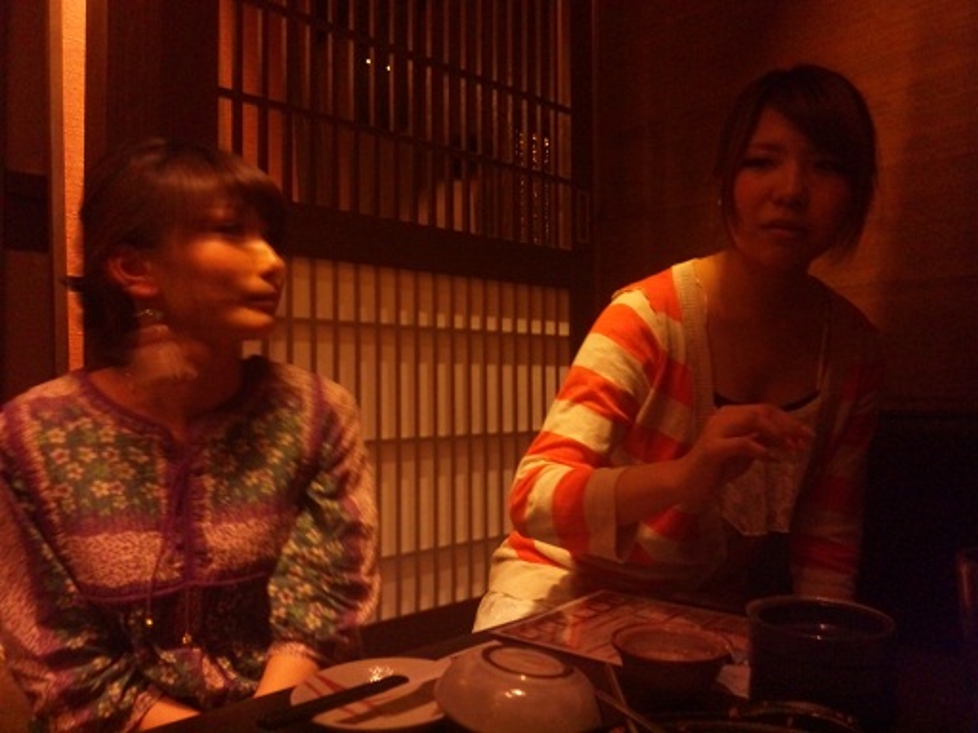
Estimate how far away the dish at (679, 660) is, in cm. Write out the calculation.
Edge pixels: (617, 652), (730, 653)
True size ≈ 9.1 cm
Apparent size = √((730 - 617)² + (653 - 652)²) = 113 px
Focal length ≈ 820 px
Distance from the camera = focal length × true size / apparent size = 820 × 9.1 / 113 = 66.0 cm
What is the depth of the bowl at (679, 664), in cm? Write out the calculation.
Edge pixels: (618, 654), (731, 654)
True size ≈ 9.1 cm
Apparent size = 731 - 618 = 113 px
Distance from the camera = focal length × true size / apparent size = 820 × 9.1 / 113 = 66.0 cm
